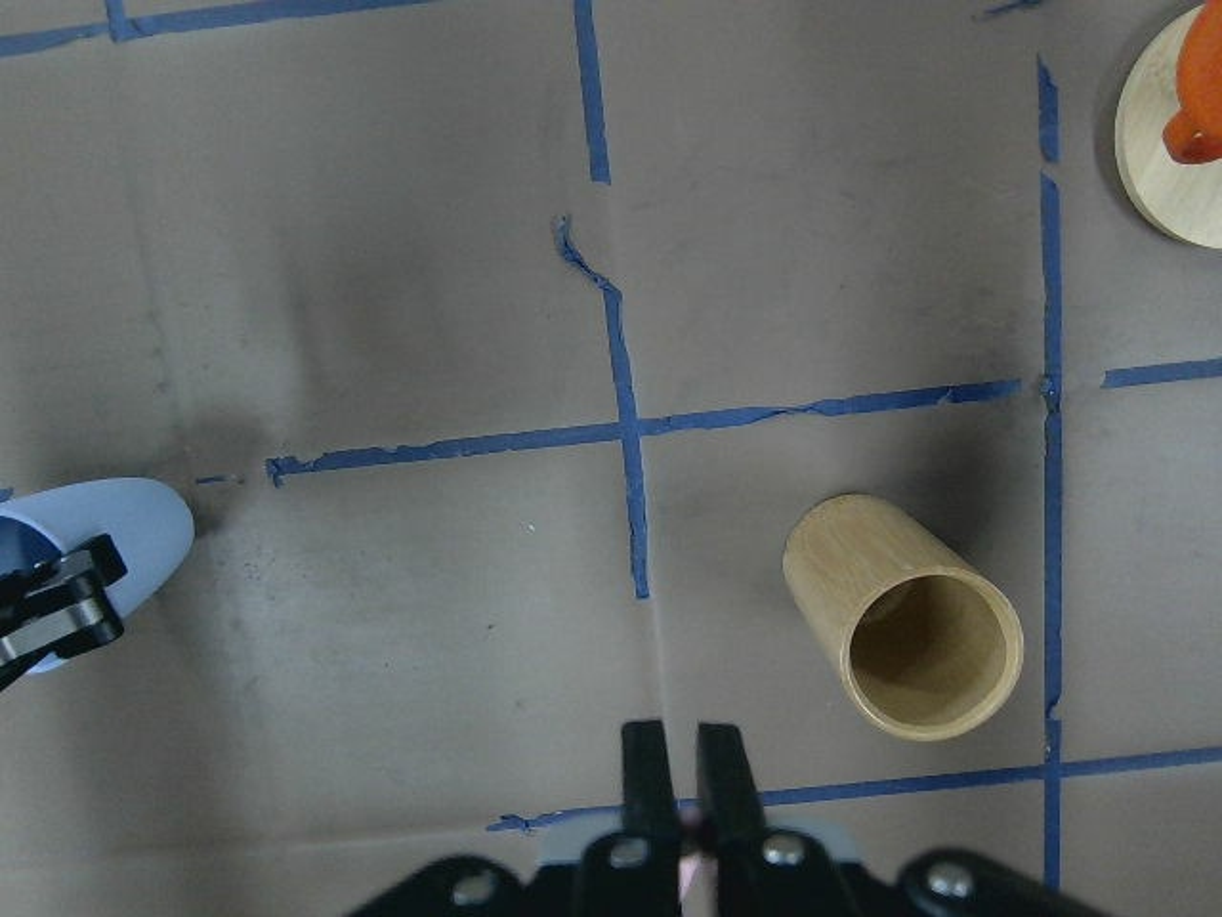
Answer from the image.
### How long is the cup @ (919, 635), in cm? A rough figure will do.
The estimated length of the cup @ (919, 635) is 15 centimeters.

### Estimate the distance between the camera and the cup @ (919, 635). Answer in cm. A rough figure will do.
The z-distance from the camera to the cup @ (919, 635) is 48 centimeters.

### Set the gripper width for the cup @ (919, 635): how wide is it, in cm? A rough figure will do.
From the image, the width of the cup @ (919, 635) is estimated at 7 centimeters.

